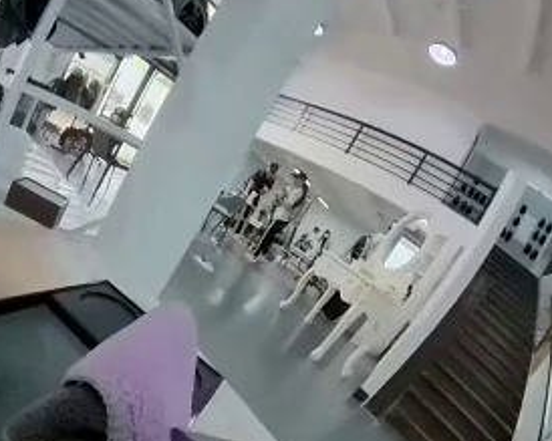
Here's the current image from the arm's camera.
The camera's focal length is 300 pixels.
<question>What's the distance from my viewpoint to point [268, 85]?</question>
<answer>40.1 in</answer>
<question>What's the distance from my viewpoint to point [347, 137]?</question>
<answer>250.8 in</answer>
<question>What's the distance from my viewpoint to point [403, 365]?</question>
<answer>86.8 in</answer>
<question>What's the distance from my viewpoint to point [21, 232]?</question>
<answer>17.4 in</answer>
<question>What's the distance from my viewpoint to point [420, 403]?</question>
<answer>91.1 in</answer>
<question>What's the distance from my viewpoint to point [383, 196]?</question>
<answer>232.6 in</answer>
